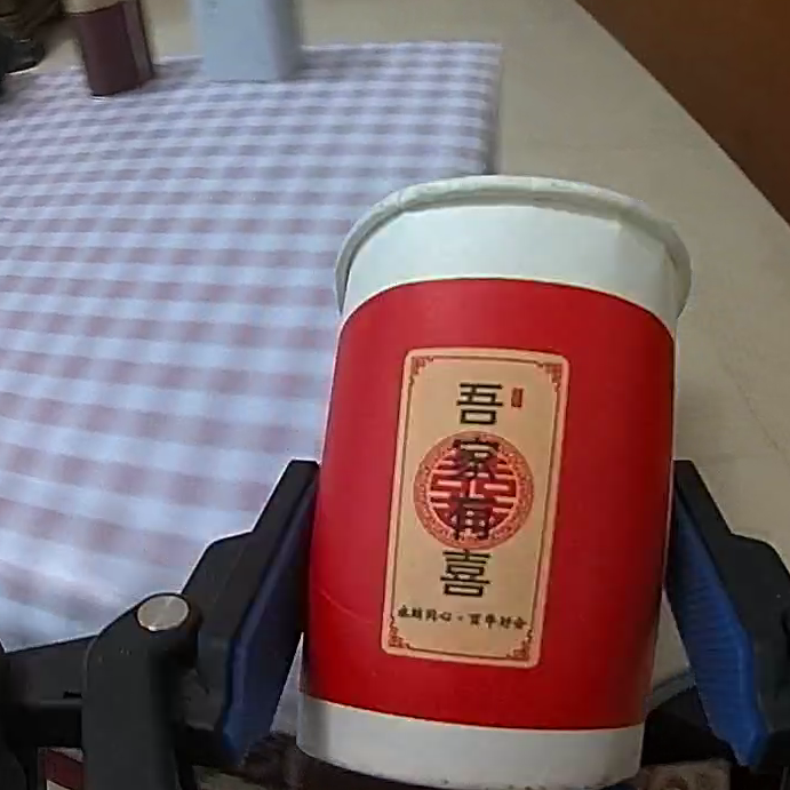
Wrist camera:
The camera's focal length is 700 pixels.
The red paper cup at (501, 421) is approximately 50 mm in width.
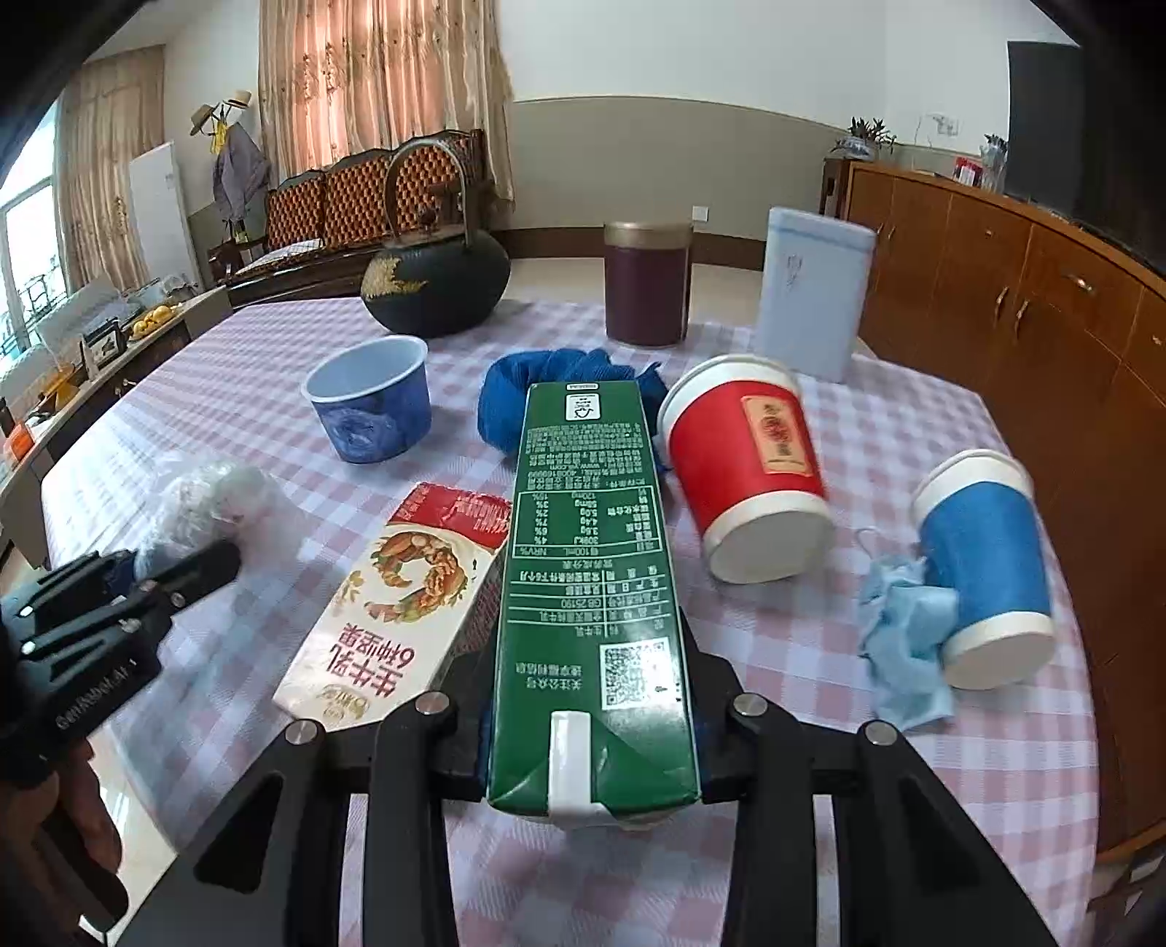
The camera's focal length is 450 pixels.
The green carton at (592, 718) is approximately 37 mm in width.
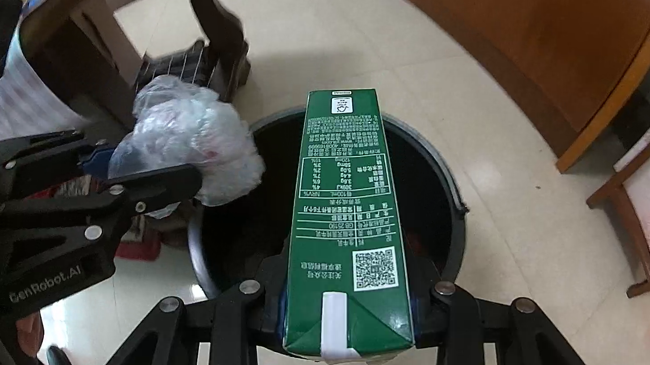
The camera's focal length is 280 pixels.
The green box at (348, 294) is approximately 37 mm in width.
